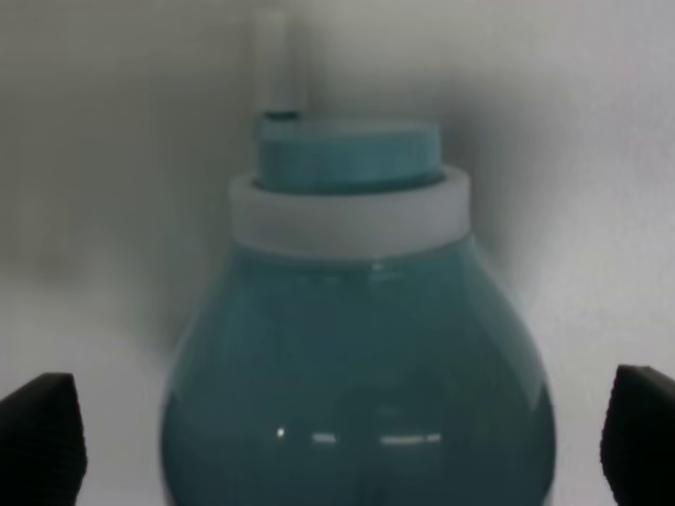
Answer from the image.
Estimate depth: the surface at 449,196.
about 6.1 inches
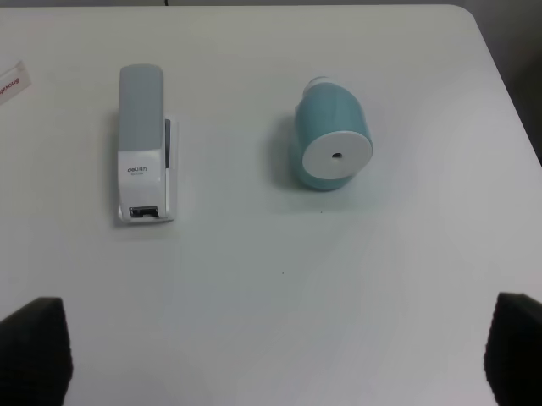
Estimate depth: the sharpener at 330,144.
about 16.1 inches
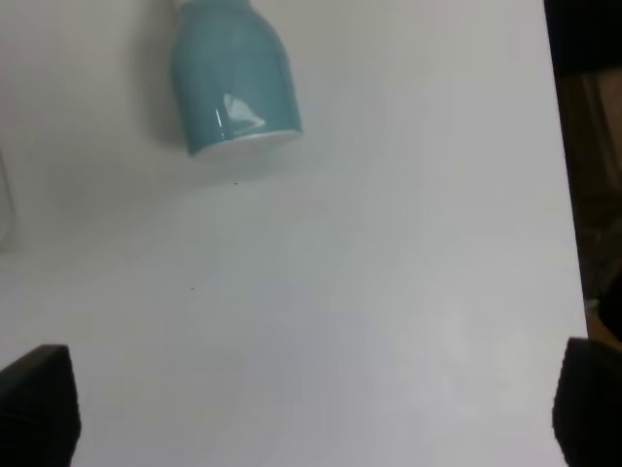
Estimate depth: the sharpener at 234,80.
about 11.1 inches
